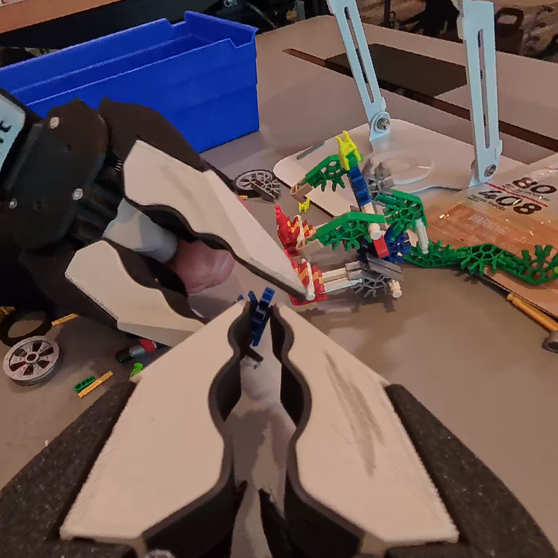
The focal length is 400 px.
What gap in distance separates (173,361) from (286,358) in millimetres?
30

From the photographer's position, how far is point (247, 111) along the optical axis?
0.526 m

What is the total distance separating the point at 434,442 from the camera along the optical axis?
7.6cm

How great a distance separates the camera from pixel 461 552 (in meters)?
0.056

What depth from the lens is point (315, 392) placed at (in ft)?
0.296

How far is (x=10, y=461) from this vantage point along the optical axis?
0.221 m

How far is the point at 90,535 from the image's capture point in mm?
56

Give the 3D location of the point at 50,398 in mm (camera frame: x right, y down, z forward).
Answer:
(-156, 83, 255)

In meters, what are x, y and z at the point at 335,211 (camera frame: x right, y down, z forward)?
(0.049, -0.054, 0.376)

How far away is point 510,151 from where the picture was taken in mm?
417

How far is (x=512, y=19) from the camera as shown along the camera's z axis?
2.339 meters

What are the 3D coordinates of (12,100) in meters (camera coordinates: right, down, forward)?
(-0.122, -0.077, 0.194)

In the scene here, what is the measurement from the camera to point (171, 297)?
163 mm
